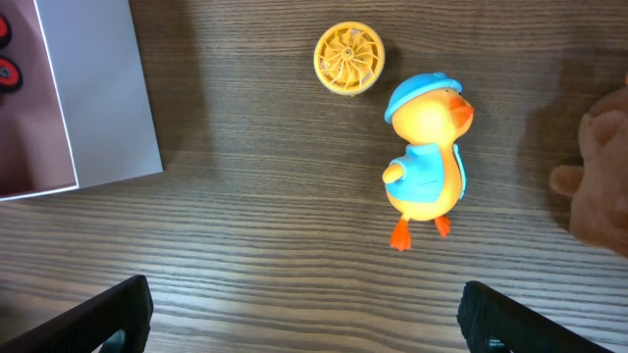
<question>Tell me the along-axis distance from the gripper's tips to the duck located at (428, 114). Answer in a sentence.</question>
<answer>Measured along the approach axis, the fingertips are short of the duck located at (428, 114) by 132 mm.</answer>
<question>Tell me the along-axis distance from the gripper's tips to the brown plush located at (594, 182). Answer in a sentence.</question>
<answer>Measured along the approach axis, the fingertips are short of the brown plush located at (594, 182) by 117 mm.</answer>
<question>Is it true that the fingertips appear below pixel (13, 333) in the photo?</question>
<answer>No.</answer>
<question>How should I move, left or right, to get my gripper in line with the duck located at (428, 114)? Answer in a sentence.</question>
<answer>Relative to my fingers, the duck located at (428, 114) is on my right.</answer>
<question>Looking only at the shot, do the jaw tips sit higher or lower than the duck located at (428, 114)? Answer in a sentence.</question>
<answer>In the shot, the jaw tips appear lower than the duck located at (428, 114).</answer>
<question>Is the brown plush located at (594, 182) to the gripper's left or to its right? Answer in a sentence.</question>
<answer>To grasp the brown plush located at (594, 182), the jaws have to slide right.</answer>
